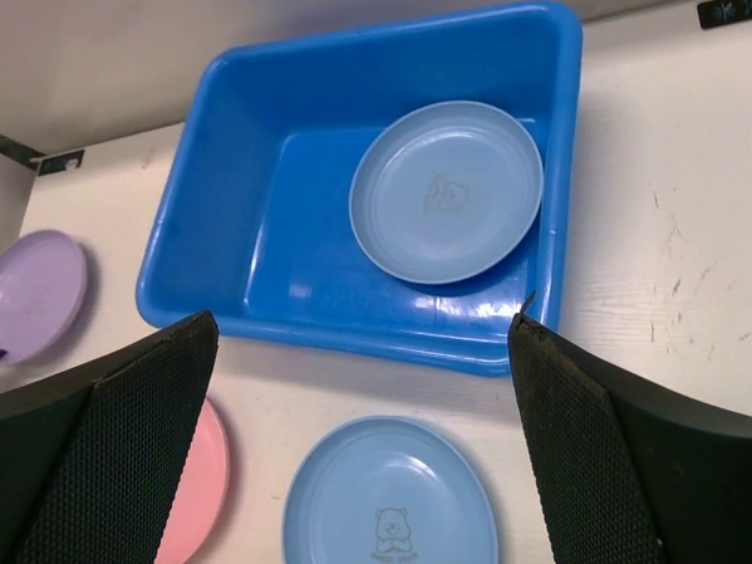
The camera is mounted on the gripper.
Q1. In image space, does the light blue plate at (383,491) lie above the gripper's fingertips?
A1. no

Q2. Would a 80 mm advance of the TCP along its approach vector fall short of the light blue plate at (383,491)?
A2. no

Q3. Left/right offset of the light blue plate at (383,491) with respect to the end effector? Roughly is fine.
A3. right by 7 mm

